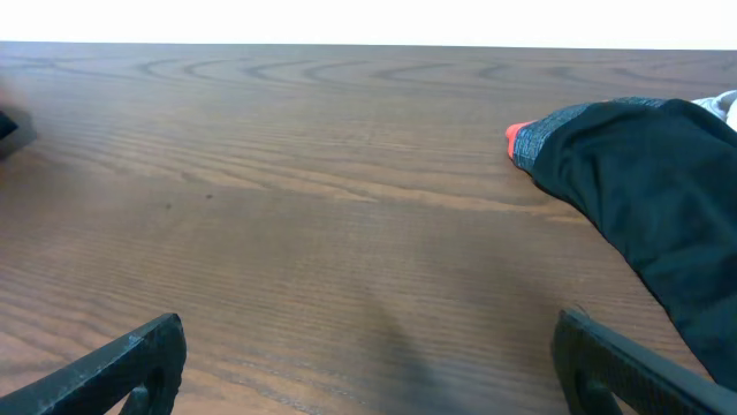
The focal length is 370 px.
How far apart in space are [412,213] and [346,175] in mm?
80

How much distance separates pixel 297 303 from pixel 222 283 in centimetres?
6.3

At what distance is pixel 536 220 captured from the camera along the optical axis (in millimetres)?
299

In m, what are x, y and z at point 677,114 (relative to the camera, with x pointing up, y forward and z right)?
(0.078, 0.315, 0.266)

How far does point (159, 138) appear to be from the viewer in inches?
17.02

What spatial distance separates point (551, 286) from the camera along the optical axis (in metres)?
0.256

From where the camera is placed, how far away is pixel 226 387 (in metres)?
0.224

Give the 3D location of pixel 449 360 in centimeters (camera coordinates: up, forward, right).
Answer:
(-9.3, 22.6, 5.1)

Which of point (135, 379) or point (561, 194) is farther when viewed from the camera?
point (561, 194)

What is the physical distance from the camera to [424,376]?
22.0 centimetres

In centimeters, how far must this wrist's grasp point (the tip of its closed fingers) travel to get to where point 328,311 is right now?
16.7

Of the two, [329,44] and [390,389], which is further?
[329,44]

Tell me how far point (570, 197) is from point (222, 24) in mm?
602

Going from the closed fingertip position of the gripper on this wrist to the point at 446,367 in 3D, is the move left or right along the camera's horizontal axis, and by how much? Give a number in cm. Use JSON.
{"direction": "right", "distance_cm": 4.9}

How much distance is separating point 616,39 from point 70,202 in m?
0.681

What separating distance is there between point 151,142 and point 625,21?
0.615m

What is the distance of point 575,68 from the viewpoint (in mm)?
474

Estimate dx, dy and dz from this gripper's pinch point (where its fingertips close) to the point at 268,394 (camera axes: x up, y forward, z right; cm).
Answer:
(-7.6, 12.4, -5.6)

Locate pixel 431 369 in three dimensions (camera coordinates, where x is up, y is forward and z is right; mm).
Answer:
(-98, 223, 40)

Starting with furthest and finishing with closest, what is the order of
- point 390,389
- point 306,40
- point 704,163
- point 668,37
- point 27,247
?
point 306,40 → point 668,37 → point 27,247 → point 704,163 → point 390,389

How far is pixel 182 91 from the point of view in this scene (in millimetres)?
516

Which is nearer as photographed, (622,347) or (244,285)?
(622,347)

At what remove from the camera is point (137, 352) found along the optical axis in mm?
77

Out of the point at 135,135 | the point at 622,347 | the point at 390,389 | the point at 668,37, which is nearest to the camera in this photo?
the point at 622,347

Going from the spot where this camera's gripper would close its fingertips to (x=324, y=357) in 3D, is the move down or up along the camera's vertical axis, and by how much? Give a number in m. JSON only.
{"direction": "down", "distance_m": 0.060}

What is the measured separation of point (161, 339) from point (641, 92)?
1.711ft

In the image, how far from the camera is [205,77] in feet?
1.785
